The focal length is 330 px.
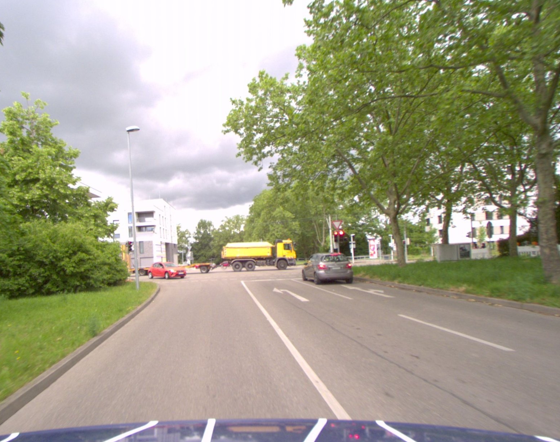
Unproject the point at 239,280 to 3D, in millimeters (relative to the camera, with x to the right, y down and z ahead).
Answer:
(-2876, 4142, 22652)

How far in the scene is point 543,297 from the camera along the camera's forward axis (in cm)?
930

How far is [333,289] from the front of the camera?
15.7m

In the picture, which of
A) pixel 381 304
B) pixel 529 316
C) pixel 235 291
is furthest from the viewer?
pixel 235 291

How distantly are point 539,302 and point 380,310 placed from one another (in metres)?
3.40

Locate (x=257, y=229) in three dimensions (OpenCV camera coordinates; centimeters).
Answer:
(-520, 193, 7111)

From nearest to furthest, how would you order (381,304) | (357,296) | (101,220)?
(381,304), (357,296), (101,220)

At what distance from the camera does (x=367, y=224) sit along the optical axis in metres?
74.9

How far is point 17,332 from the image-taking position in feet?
18.9

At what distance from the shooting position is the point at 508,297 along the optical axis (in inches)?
391

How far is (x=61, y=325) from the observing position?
6576 mm

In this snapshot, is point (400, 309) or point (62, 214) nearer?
point (400, 309)

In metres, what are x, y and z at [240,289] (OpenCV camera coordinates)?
(-2.08, 3.48, 16.48)

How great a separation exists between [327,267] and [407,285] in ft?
11.6

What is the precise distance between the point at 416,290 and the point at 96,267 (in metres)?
14.0

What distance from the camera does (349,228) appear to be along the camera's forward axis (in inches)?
3122

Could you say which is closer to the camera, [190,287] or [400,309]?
[400,309]

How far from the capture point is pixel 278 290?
15.6m

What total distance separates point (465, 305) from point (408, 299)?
1.74 m

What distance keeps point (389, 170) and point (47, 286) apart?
1911 cm

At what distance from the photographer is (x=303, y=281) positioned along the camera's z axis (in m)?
19.5

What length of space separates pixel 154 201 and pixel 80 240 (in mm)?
61436

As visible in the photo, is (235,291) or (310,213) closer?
(235,291)
